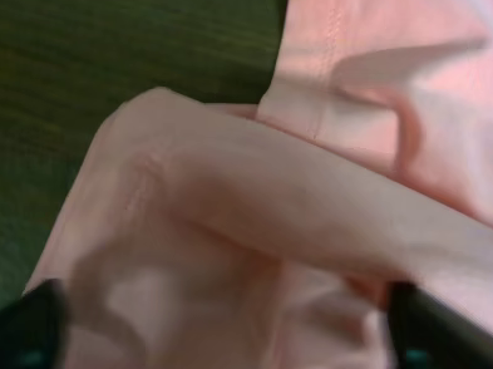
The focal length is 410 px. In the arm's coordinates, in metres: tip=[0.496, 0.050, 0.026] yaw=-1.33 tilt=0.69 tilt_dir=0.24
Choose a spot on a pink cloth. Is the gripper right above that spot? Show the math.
Pink cloth: at (235, 236)
Going straight down, the gripper lands at: (223, 289)
Gap right in the image ≈ 0.003 m
Gap up in the image ≈ 0.016 m
Image right, in the arm's axes = (cos(yaw), sin(yaw)) = (cos(-1.33), sin(-1.33)) = (0.238, -0.971)
Image up, in the arm's axes = (-sin(yaw), cos(yaw)) = (0.971, 0.238)
Move = gap right × image right + gap up × image up = 0.003 × (0.238, -0.971) + 0.016 × (0.971, 0.238) = (0.016, 0.001) m
Goal = tip + move = (0.496, 0.050) + (0.016, 0.001) = (0.512, 0.051) m
Length of the move = √(0.016² + 0.001²) = 0.016 m
Lined up (within 0.02 m)? 0.016 < 0.02, so yes
